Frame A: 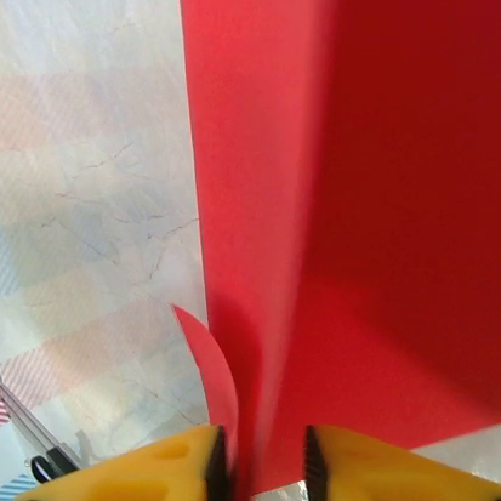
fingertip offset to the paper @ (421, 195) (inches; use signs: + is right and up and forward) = 1.1, 1.8, 0.7
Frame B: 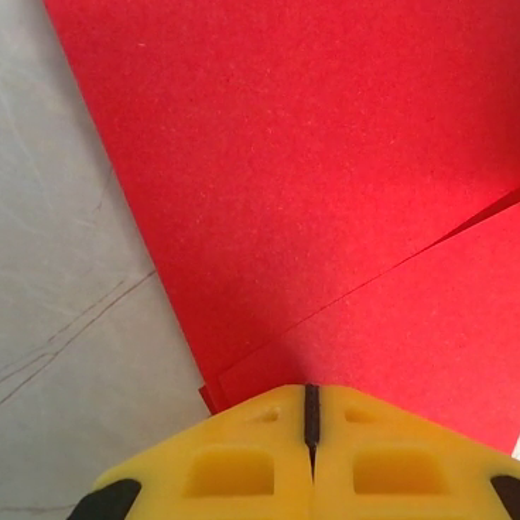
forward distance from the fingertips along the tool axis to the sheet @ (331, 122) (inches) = 0.7
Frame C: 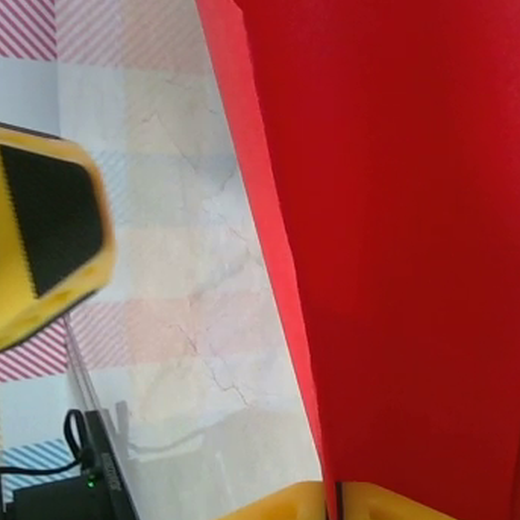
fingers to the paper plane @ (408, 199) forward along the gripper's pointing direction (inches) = 0.4
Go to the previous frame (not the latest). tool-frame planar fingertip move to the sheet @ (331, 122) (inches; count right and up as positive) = 0.1, 1.8
